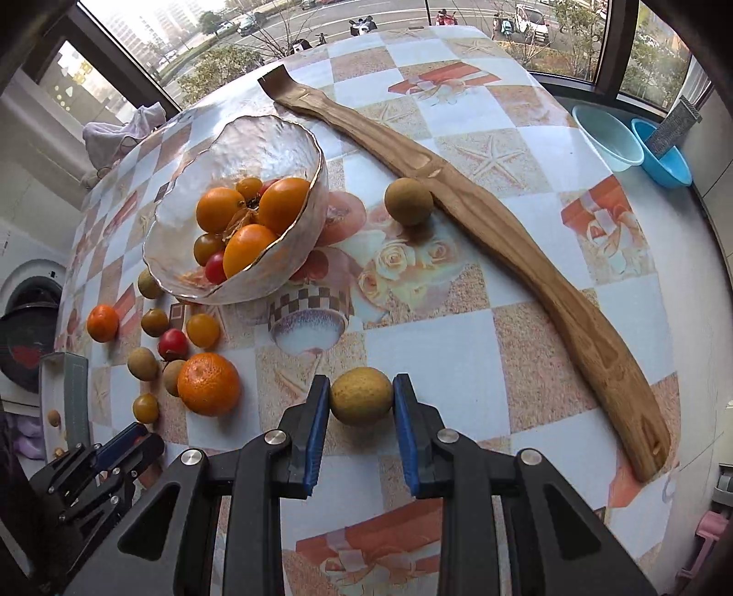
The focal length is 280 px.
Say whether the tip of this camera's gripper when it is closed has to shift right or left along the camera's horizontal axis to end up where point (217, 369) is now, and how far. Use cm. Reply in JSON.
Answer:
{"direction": "left", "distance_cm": 7.7}

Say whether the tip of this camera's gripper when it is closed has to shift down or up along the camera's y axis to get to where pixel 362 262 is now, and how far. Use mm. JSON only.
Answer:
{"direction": "up", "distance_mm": 65}

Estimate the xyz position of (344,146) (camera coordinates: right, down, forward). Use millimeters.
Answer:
(-12, -125, 184)

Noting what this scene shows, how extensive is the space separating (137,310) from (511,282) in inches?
11.69

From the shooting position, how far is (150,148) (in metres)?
0.289

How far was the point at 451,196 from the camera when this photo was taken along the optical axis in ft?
0.460

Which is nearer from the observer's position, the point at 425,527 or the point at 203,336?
the point at 425,527

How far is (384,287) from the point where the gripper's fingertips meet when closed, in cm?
5.5

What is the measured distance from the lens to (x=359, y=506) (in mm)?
122

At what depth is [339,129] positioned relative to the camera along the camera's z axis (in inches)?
7.30

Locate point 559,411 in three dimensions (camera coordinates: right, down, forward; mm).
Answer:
(100, 49, 108)

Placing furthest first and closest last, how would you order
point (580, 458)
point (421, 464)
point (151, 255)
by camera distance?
point (151, 255) → point (580, 458) → point (421, 464)

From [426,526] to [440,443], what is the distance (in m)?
0.079

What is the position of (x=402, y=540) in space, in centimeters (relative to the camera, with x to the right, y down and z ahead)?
(2.2, 11.9, 11.0)

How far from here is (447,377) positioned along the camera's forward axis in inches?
5.08

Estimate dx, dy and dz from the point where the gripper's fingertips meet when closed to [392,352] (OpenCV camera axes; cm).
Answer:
(1.5, -1.7, 1.0)

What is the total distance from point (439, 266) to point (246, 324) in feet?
0.390

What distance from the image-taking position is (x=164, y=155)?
10.80 inches

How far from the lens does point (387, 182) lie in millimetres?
166

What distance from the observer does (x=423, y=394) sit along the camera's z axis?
13.0 cm

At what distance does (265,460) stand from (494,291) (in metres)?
0.127

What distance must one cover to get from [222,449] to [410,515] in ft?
0.389

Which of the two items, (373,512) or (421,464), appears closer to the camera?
(421,464)

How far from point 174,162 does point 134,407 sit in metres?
0.286

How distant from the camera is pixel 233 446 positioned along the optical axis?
0.482ft

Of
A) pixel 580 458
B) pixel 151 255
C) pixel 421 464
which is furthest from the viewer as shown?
pixel 151 255

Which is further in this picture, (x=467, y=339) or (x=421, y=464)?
(x=467, y=339)
